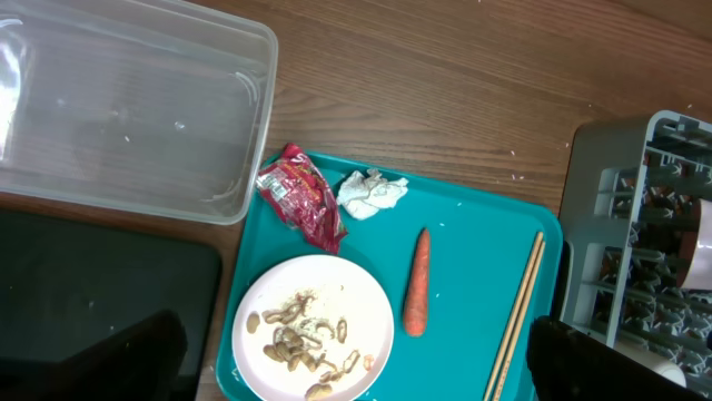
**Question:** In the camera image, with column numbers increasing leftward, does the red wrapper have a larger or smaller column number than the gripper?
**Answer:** Larger.

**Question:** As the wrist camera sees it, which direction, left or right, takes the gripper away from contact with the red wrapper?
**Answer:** Right.

